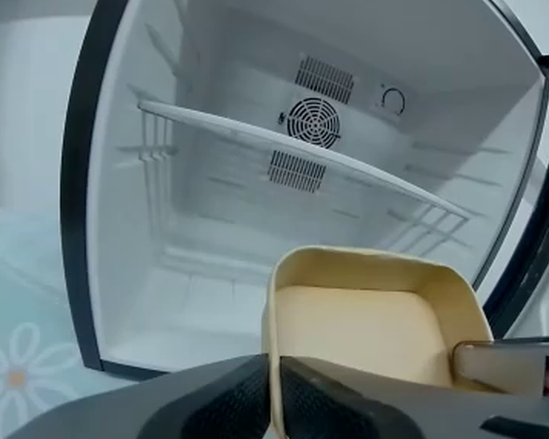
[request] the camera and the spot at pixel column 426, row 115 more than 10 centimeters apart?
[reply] Yes
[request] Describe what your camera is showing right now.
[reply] A pale yellow, open-topped container is held by the gripper in front of a white fridge-like compartment with a single shelf and vents on its back wall.
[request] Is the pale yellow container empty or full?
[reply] It looks empty.
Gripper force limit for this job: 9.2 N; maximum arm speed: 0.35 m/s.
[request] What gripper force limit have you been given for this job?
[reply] The gripper force limit is 9.2 N.
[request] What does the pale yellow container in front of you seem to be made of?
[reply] It seems to be made of plastic.
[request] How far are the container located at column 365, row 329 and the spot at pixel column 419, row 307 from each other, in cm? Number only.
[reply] 5.7
